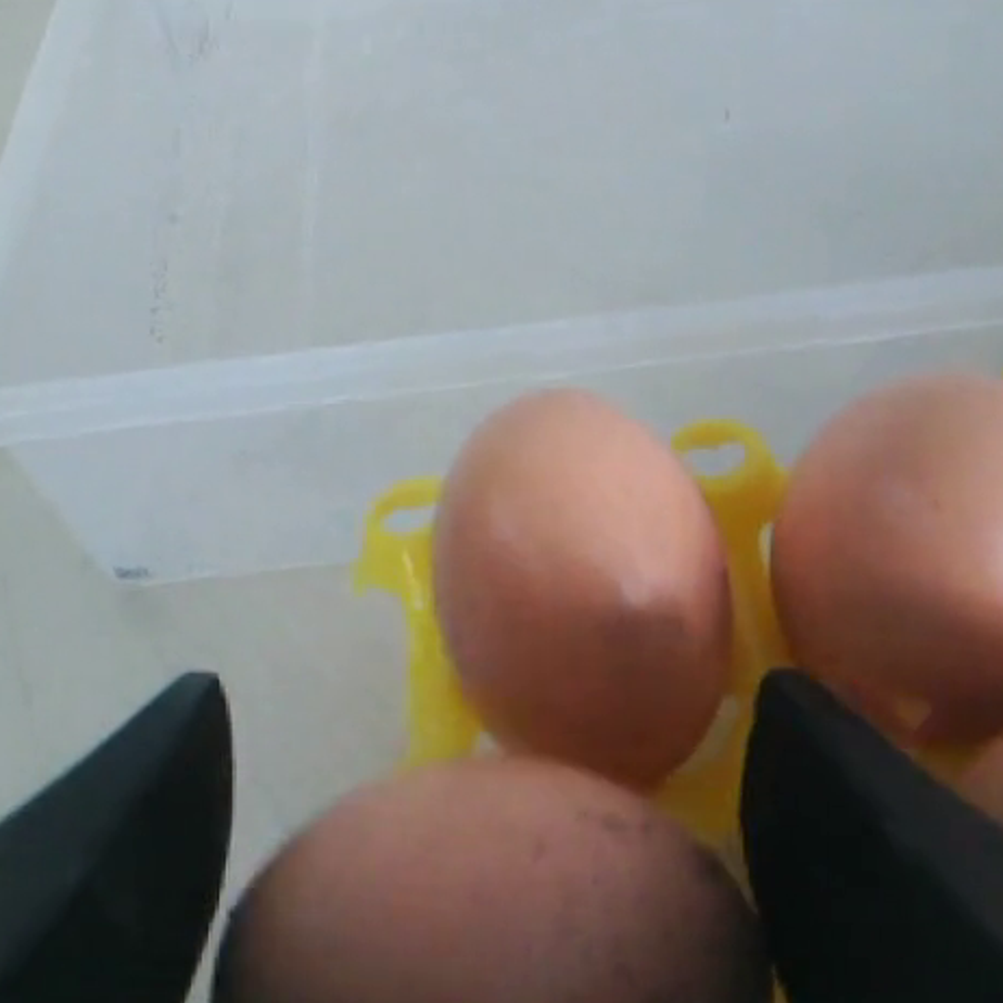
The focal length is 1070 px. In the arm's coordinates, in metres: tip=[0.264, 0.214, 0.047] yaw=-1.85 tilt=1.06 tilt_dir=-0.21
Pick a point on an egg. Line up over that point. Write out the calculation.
Egg: at (487, 897)
Spot straight below the gripper: (531, 928)
Gap right in the image ≈ 0.002 m
Gap up in the image ≈ -0.023 m, after correcting for the viewing angle (in raw pixels, the point is above the landing spot)
Image right, in the arm's axes = (cos(yaw), sin(yaw)) = (cos(-1.85), sin(-1.85)) = (-0.276, -0.961)
Image up, in the arm's axes = (-sin(yaw), cos(yaw)) = (0.961, -0.276)
Move = gap right × image right + gap up × image up = 0.002 × (-0.276, -0.961) + (-0.023) × (0.961, -0.276) = (-0.023, 0.004) m
New position = tip + move = (0.264, 0.214) + (-0.023, 0.004) = (0.241, 0.218) m
Distance to move = √((-0.023)² + 0.004²) = 0.023 m
Lined up before moving (within 0.02 m)? 0.023 ≥ 0.02, so no
